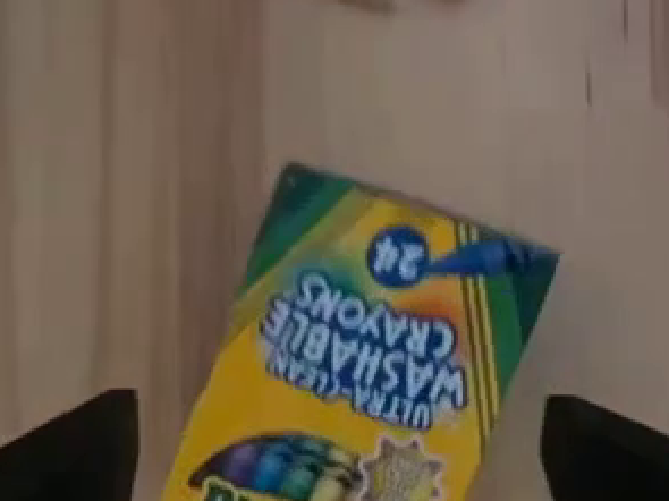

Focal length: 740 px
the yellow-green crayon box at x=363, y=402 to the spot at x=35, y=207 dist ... 0.128 metres.
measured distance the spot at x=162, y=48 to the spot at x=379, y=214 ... 0.100 metres.
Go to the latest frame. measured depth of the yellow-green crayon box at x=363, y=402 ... 0.174 metres.
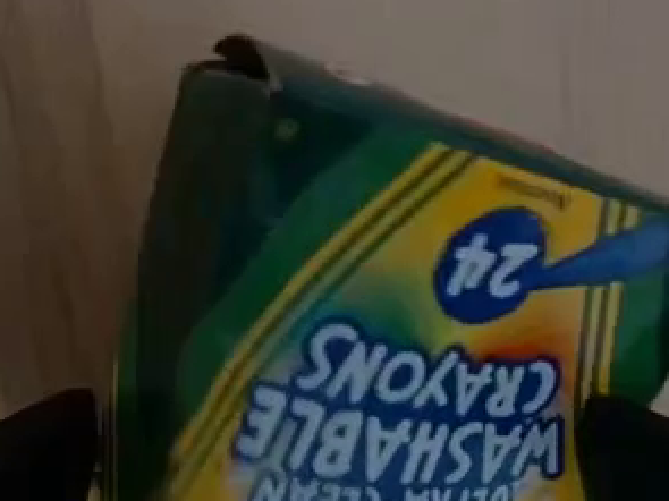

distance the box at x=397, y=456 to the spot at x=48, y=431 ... 0.042 metres.
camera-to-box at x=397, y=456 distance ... 0.088 metres.
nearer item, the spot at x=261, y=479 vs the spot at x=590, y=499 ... The spot at x=261, y=479.
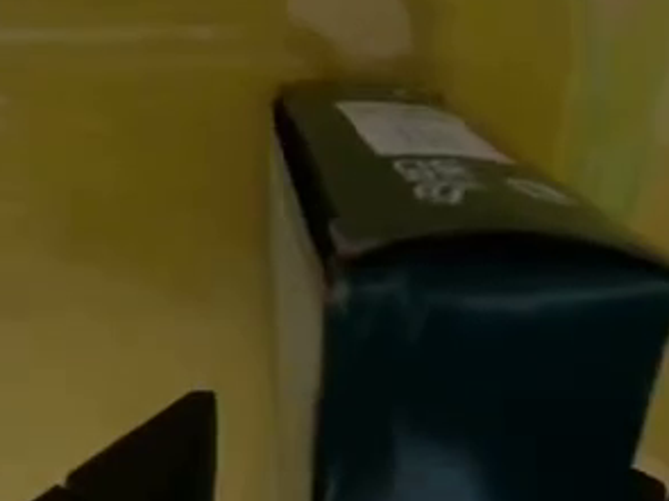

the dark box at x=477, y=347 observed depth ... 0.060 metres.
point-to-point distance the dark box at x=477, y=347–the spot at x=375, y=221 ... 0.014 metres.
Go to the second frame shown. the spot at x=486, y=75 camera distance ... 0.111 metres.
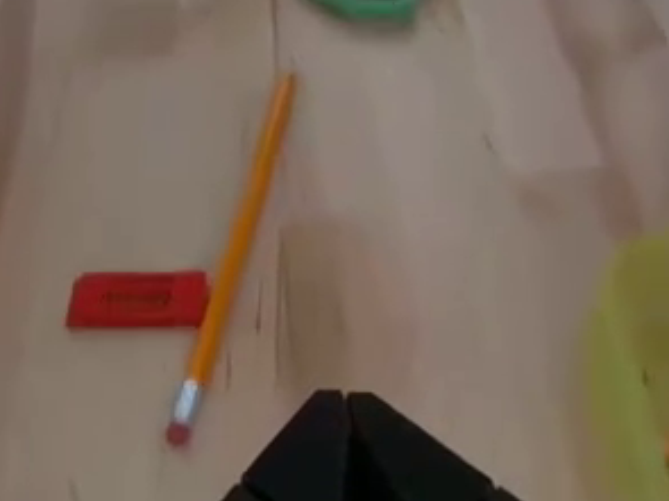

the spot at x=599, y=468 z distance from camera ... 0.237 metres.
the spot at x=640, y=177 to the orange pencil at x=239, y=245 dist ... 0.170 metres.
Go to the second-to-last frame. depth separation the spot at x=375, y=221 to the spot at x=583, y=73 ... 0.053 metres.
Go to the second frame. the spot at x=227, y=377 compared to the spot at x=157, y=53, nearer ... The spot at x=227, y=377.
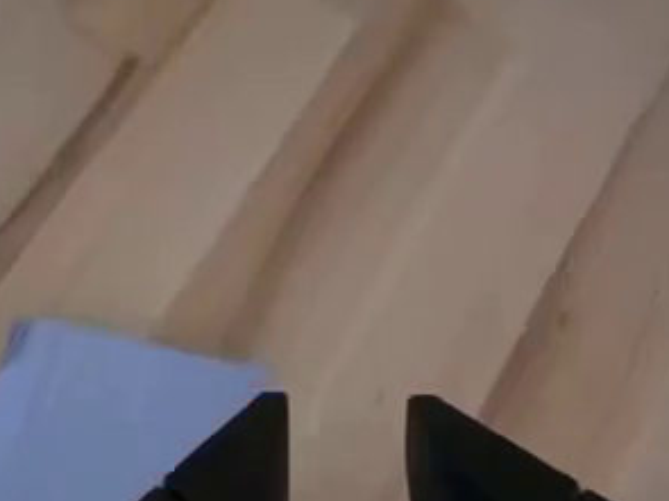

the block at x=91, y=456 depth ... 0.189 metres.
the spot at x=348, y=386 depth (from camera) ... 0.216 metres.
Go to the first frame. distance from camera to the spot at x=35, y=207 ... 0.231 metres.
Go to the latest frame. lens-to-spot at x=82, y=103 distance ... 0.220 metres.
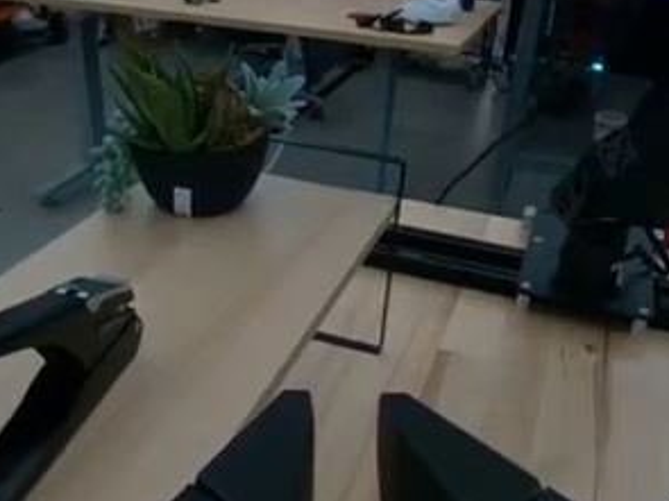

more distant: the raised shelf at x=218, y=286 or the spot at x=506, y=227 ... The spot at x=506, y=227.
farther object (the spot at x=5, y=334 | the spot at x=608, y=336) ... The spot at x=608, y=336.
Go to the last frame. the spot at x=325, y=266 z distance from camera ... 0.495 metres.
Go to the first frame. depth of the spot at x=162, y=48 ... 0.233 metres.
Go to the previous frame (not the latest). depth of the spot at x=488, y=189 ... 0.242 metres.
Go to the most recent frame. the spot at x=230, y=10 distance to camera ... 2.625 metres.
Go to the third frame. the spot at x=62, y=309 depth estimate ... 0.127 metres.
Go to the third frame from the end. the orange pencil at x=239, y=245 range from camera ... 0.283 metres.
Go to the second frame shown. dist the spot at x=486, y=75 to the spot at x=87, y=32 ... 0.056 metres.
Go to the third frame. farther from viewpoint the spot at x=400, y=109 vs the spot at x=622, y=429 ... The spot at x=400, y=109.
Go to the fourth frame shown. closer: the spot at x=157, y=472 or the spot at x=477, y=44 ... The spot at x=157, y=472.
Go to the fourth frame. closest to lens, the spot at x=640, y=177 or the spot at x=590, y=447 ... The spot at x=590, y=447.
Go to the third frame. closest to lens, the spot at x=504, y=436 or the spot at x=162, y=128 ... The spot at x=504, y=436.
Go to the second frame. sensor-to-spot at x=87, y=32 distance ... 0.096 metres.
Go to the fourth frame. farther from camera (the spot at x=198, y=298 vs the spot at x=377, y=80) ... The spot at x=377, y=80.
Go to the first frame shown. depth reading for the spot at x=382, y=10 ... 0.223 metres.
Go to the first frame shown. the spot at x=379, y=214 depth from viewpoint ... 0.180 metres.
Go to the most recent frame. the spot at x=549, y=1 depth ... 2.634 metres.
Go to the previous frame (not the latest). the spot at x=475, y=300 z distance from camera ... 0.231 metres.
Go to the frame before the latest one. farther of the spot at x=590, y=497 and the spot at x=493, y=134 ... The spot at x=493, y=134.
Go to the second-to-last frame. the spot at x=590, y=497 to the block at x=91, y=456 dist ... 0.151 metres.
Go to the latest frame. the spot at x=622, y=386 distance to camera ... 0.647 metres.
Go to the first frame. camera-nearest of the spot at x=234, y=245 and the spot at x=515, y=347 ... The spot at x=515, y=347.
